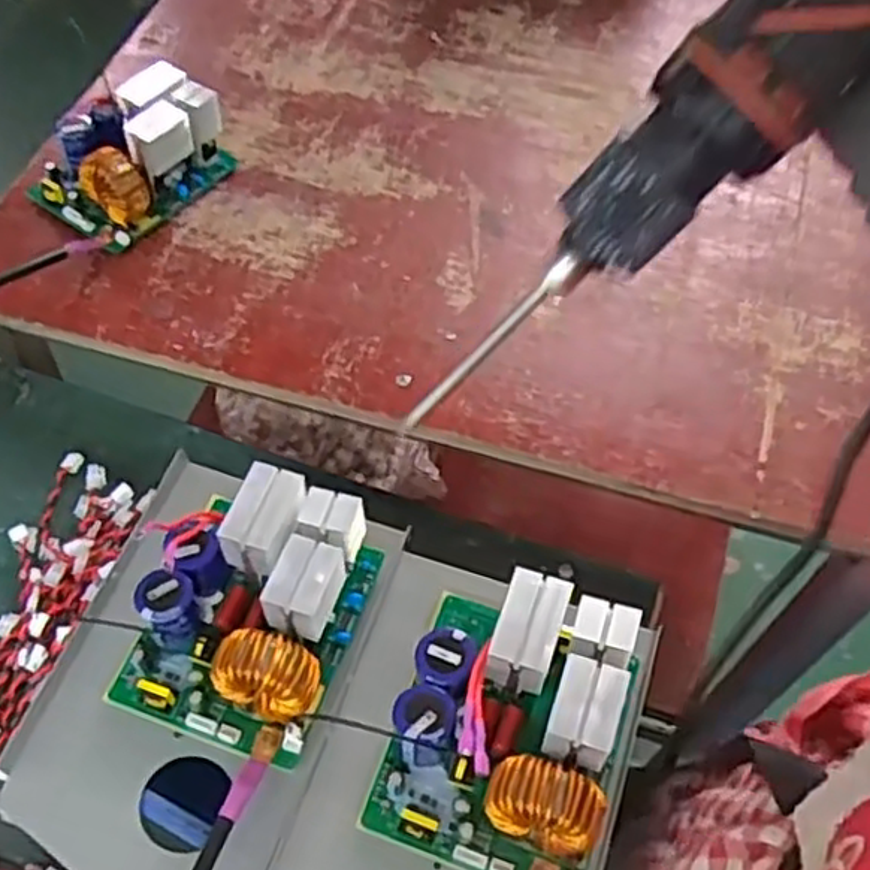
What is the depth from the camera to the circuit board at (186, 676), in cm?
55.3
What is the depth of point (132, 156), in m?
0.768
